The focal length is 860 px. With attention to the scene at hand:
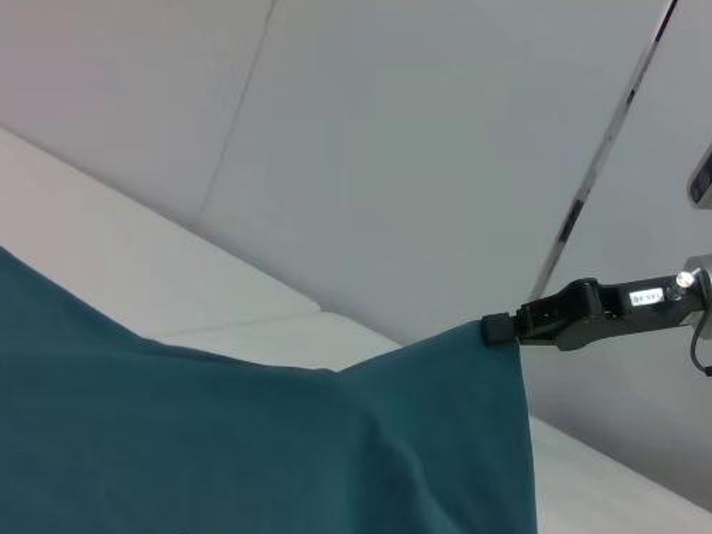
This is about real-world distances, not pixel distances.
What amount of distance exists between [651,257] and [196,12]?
0.547 m

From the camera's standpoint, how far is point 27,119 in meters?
1.061

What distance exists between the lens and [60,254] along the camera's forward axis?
2.366ft

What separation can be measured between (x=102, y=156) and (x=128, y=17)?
160 mm

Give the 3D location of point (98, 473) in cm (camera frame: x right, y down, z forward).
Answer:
(-12.4, 10.0, 41.9)

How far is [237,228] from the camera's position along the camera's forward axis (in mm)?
952

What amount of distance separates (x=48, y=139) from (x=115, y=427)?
677 millimetres

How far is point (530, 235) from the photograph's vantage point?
81.9 centimetres

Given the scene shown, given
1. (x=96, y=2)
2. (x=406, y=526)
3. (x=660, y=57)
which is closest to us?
(x=406, y=526)

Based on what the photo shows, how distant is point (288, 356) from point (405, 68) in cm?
32.9

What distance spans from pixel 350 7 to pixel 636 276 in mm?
388

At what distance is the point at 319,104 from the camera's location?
35.50 inches

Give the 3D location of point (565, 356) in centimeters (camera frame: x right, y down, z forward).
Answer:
(19.8, 8.4, 81.1)

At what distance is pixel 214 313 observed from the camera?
2.400 feet

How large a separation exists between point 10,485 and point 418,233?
21.38 inches

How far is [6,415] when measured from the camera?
0.434 metres

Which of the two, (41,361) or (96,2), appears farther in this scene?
(96,2)

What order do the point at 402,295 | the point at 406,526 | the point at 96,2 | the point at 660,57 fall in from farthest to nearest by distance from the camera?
the point at 96,2, the point at 402,295, the point at 660,57, the point at 406,526

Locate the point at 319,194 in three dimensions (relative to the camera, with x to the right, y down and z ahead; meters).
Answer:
(-0.039, -0.076, 0.908)

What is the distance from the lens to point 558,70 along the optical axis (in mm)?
799

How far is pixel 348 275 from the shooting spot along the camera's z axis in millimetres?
897

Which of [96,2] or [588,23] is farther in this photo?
[96,2]

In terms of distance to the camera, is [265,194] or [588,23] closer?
[588,23]
